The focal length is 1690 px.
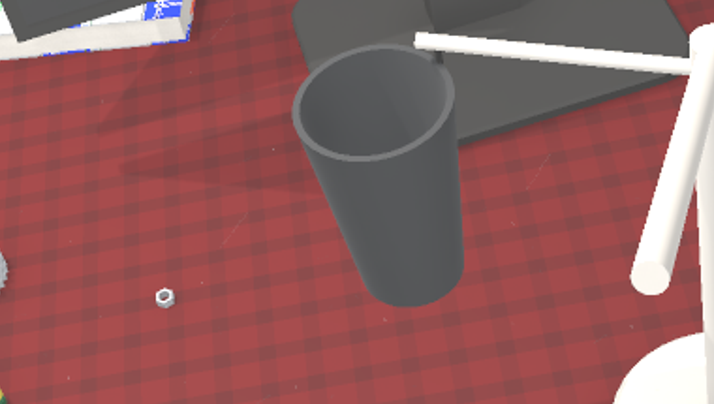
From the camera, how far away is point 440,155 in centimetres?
67.5

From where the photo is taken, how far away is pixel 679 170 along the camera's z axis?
544mm

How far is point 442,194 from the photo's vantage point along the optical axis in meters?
0.693

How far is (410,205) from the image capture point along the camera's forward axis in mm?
685

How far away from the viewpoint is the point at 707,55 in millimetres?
633

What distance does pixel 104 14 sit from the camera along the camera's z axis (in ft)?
3.176

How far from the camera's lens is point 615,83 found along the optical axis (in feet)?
3.280

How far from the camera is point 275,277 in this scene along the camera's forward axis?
0.960 metres

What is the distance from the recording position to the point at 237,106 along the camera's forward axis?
1.059 metres
